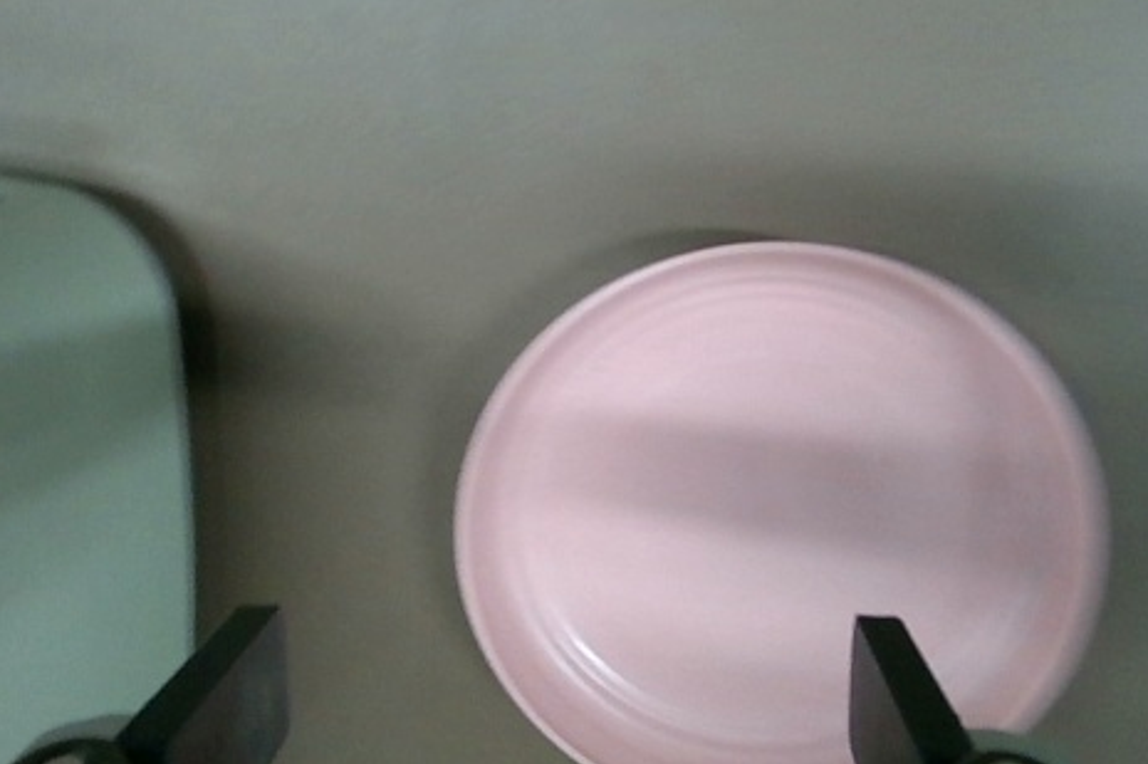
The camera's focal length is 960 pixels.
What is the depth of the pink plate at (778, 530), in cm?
31.2
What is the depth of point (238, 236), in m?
0.32
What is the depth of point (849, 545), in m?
0.32
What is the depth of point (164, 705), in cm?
11.9
